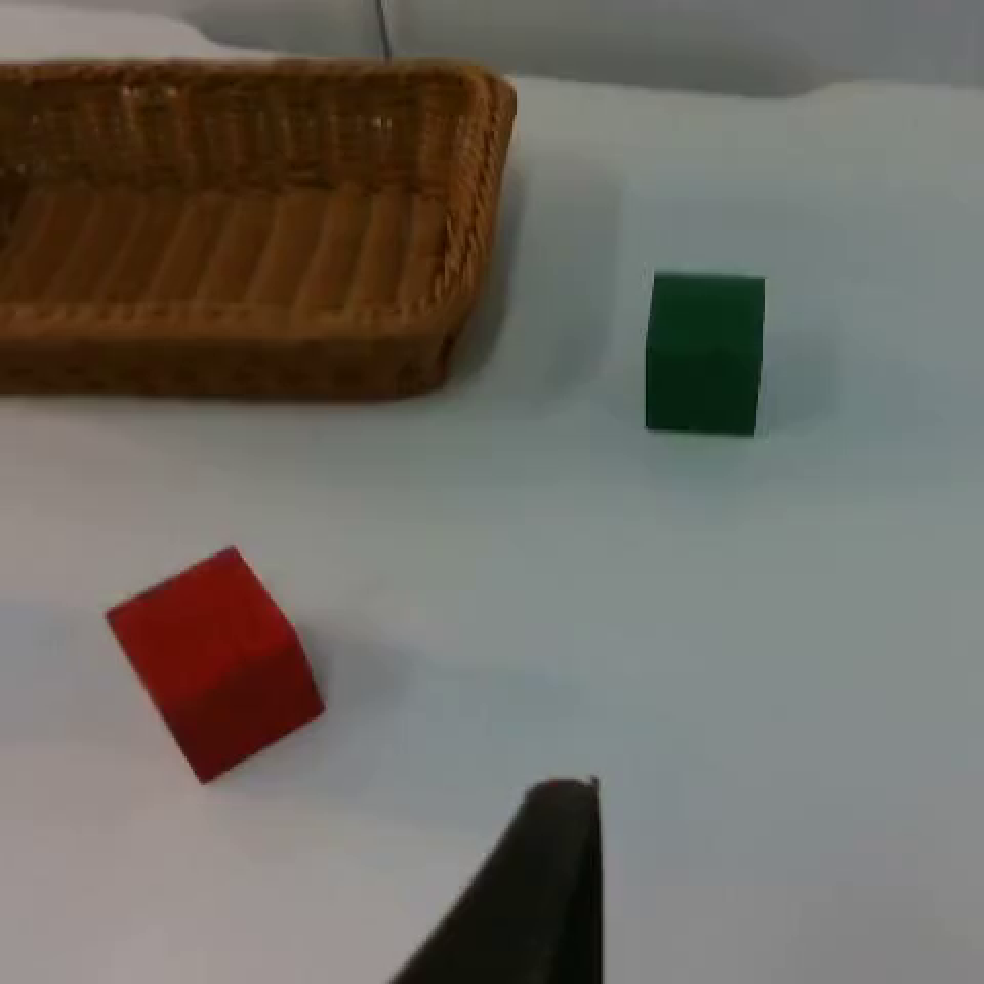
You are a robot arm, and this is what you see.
In a Cartesian frame with y pointing up over the image, would subtracting the y of the red cube at (x=208, y=640) from the y of the green block at (x=704, y=329) give a negative or positive number? Answer in JSON.
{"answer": "positive"}
With pixel x growing to the right, is the x of the red cube at (x=208, y=640) minus the x of the green block at (x=704, y=329) negative or positive? Answer in JSON.
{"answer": "negative"}
In a mirrored copy of the camera image, which side of the red cube at (x=208, y=640) would the green block at (x=704, y=329) appear on: left or right? Answer in JSON.
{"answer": "left"}
